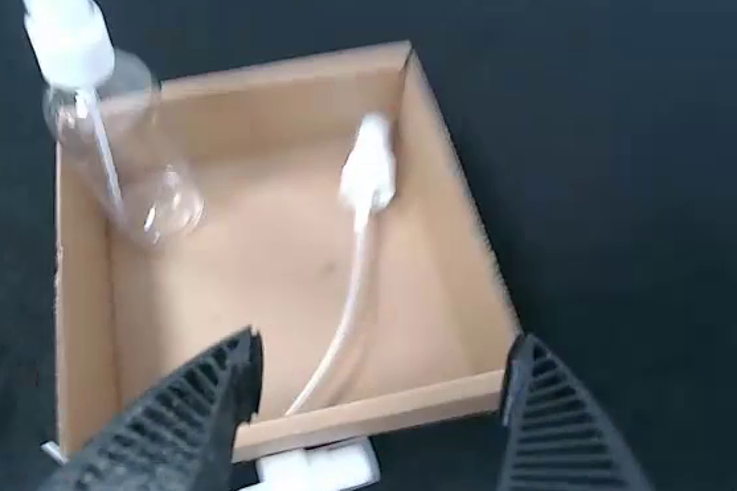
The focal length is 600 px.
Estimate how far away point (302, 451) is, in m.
0.23
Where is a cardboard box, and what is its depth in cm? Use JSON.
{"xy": [265, 134], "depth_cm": 28.4}
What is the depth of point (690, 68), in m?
0.29
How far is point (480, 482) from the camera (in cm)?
23.3
